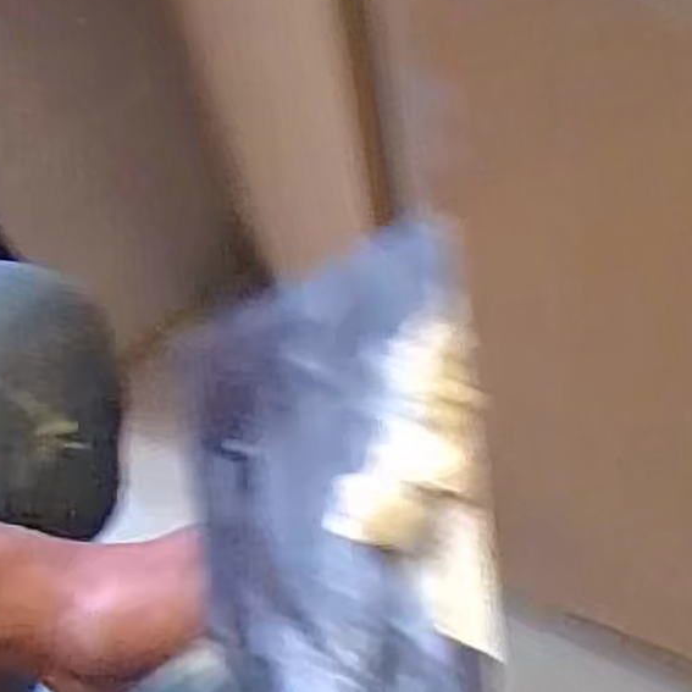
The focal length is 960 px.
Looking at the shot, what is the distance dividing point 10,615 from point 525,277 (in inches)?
9.11

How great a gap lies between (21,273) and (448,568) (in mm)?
368

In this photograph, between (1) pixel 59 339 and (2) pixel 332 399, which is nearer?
(2) pixel 332 399

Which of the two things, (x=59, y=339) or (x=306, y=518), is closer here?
(x=306, y=518)

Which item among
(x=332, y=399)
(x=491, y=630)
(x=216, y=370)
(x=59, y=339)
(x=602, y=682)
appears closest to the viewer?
(x=491, y=630)

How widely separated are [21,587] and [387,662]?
0.597ft

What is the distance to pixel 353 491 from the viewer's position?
8.47 inches

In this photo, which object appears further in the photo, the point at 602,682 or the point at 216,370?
the point at 602,682

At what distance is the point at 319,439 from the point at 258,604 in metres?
0.050

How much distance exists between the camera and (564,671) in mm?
677

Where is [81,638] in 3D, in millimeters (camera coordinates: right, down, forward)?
(-91, 101, 344)

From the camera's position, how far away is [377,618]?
0.716 ft

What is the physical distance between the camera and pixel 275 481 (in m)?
0.247

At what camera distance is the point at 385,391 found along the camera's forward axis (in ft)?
0.700

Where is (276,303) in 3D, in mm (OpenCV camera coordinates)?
(-17, -11, 239)

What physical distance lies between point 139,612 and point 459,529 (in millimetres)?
176

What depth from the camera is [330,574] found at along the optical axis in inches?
9.03

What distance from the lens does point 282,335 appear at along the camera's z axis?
0.238 meters

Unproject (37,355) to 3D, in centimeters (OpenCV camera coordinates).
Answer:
(-15.2, 0.4, 48.6)

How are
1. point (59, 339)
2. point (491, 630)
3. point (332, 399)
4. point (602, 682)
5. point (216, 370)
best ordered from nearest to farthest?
point (491, 630)
point (332, 399)
point (216, 370)
point (59, 339)
point (602, 682)

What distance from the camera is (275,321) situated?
24.0cm

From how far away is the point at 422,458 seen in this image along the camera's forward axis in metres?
0.203

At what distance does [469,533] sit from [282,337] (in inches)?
2.75
